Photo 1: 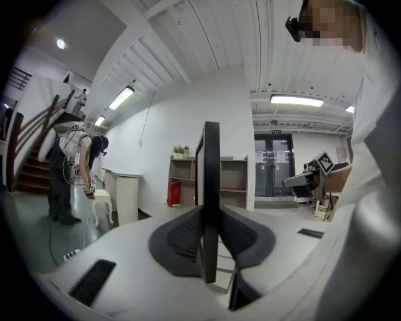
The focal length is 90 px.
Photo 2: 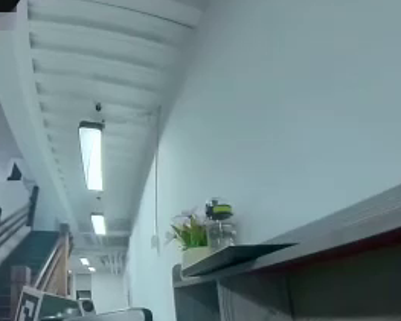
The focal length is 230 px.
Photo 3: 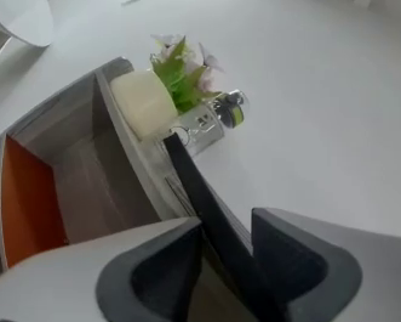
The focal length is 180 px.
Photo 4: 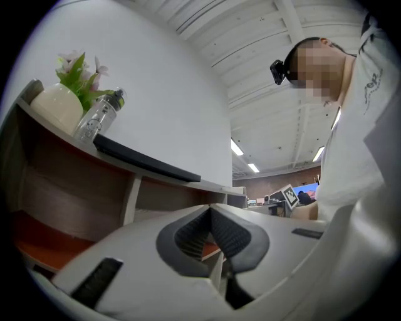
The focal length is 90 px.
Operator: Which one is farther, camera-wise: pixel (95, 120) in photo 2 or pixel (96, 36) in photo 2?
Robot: pixel (95, 120) in photo 2
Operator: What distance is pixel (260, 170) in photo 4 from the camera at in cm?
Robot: approximately 446 centimeters
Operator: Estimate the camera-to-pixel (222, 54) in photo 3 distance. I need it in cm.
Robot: approximately 47 centimeters
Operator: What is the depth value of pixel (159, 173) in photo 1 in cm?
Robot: approximately 137 centimeters
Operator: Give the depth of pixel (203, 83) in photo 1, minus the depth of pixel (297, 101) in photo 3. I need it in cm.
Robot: 97 centimeters
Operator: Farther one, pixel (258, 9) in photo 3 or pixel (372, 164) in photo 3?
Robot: pixel (258, 9) in photo 3
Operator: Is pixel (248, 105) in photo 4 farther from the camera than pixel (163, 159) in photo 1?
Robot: yep
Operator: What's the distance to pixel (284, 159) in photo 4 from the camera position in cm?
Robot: approximately 329 centimeters
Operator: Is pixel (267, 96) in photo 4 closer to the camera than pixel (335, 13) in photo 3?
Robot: nope
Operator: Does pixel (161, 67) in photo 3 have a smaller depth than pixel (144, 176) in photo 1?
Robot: yep
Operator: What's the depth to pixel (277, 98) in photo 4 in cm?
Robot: approximately 131 centimeters
